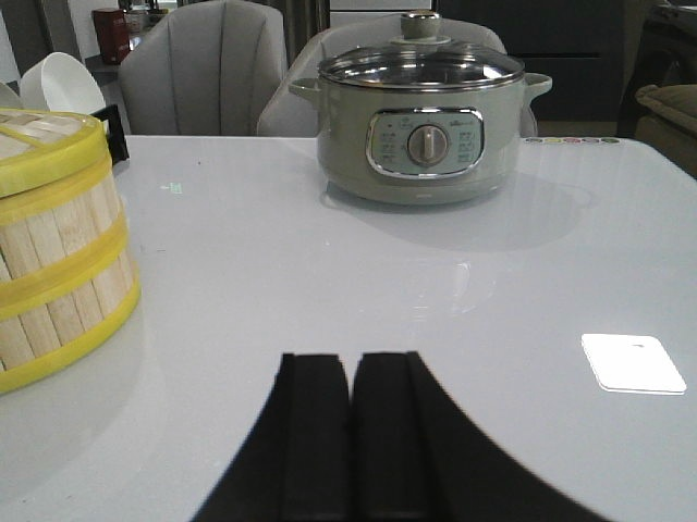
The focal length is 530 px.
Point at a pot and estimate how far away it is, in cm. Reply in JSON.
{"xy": [419, 109], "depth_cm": 53.8}
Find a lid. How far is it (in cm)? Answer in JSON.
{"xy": [422, 60], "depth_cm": 60.1}
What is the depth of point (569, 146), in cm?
81.5
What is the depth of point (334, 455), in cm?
8.5
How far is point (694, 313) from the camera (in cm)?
42.9
